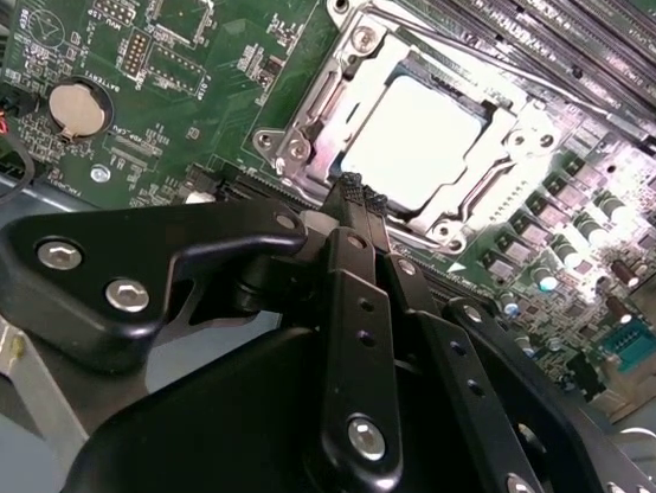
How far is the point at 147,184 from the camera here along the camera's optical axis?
0.192 metres

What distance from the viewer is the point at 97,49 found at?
16.3 cm

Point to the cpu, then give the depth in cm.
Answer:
(413,139), 17.3 cm

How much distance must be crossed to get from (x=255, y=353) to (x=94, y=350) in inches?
0.98

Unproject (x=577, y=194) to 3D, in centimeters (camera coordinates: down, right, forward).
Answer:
(-2.1, 10.0, 18.9)

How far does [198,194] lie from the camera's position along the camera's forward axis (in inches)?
6.94

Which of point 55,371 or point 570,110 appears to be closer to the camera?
point 55,371

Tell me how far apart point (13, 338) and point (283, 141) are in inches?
4.89

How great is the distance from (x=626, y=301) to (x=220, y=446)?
0.747ft

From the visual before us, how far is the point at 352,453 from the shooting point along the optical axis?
61 millimetres

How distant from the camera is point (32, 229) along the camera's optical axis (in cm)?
7.4

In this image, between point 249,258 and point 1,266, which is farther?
point 249,258

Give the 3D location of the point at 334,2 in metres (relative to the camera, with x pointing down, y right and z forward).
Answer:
(-0.082, 0.002, 0.156)

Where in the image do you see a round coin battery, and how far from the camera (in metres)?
(78,108), 0.168 metres

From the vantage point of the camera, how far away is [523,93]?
173mm

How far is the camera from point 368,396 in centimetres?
7.1

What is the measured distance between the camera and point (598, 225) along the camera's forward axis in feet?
0.650

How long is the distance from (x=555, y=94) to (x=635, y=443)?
0.513ft

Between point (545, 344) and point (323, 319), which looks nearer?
point (323, 319)
